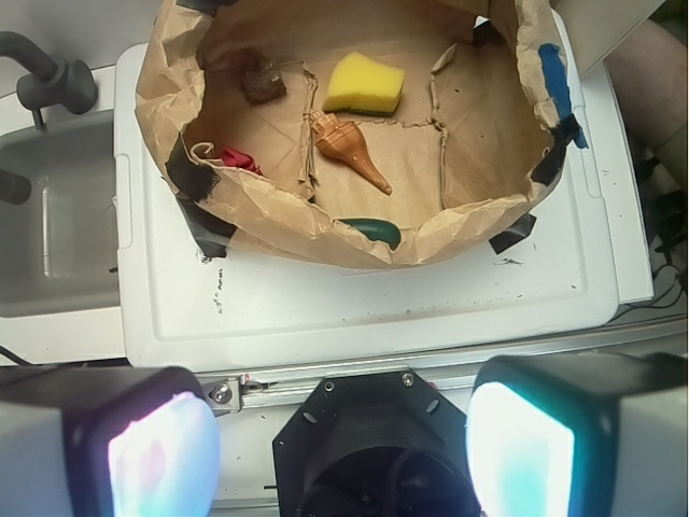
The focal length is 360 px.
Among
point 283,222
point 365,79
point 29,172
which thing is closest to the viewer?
point 283,222

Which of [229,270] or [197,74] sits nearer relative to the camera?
[197,74]

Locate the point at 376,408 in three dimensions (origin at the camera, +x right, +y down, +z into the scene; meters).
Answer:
(0.036, 0.106, 0.259)

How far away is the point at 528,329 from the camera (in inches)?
10.90

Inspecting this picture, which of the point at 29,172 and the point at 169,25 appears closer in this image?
the point at 169,25

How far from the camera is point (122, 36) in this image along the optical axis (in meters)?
0.302

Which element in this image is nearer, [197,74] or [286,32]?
[197,74]

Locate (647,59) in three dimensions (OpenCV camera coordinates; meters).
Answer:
(0.371, -0.237, 0.359)

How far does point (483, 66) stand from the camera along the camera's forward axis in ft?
0.950

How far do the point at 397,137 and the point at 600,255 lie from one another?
193 millimetres

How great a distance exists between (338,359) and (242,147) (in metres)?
0.191

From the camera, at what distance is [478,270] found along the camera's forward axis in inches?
11.14

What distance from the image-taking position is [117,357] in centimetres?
31.0

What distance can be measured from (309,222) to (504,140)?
0.690 ft

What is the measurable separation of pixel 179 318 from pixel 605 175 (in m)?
0.379

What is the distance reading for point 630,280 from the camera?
0.278 meters

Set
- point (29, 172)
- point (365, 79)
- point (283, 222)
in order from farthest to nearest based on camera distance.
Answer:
point (29, 172) → point (365, 79) → point (283, 222)

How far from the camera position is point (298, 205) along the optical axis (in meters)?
0.162

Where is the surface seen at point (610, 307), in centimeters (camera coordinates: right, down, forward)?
(23.2, 3.6, 27.5)

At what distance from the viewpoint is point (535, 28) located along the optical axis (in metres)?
0.184

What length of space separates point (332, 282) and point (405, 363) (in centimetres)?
8.6

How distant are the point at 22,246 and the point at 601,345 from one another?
576mm

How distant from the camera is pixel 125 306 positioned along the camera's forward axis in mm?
293
